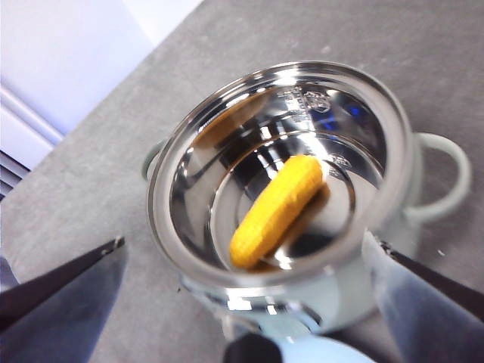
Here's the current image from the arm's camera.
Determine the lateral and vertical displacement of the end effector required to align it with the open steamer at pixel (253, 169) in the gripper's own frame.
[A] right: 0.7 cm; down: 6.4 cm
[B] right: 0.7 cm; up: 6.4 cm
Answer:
[A]
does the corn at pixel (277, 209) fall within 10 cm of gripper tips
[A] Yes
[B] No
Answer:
[B]
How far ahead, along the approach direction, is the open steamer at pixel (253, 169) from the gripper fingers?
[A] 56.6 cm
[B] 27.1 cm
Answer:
[B]
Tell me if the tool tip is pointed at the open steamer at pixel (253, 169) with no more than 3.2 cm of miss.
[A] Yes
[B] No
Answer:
[B]
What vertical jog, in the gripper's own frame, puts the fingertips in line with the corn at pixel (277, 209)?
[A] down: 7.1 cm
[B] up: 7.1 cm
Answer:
[A]
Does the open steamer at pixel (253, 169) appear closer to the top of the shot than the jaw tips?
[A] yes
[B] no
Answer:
[A]
